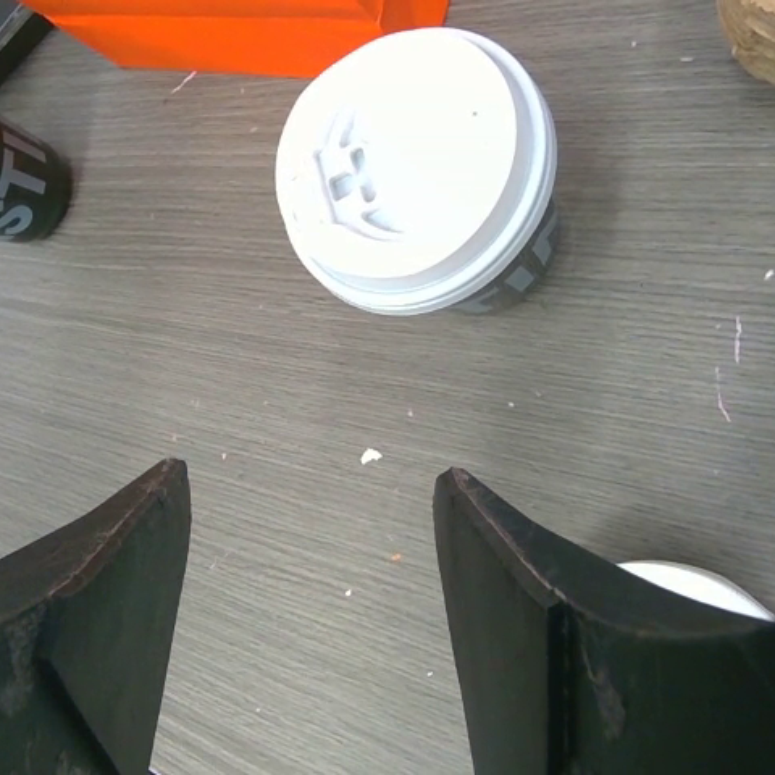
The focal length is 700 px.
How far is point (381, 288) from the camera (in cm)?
21.3
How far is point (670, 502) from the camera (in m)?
0.258
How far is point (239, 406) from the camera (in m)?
0.358
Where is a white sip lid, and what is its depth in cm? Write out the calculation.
Pixel: (415, 157)
Edges: (297, 252), (536, 87)
Apparent size = √((536 − 297)² + (252 − 87)²) = 290 px
Real size ≈ 8.5 cm
Distance from the camera = focal length × real size ÷ apparent size = 700 × 8.5 ÷ 290 = 20.5 cm
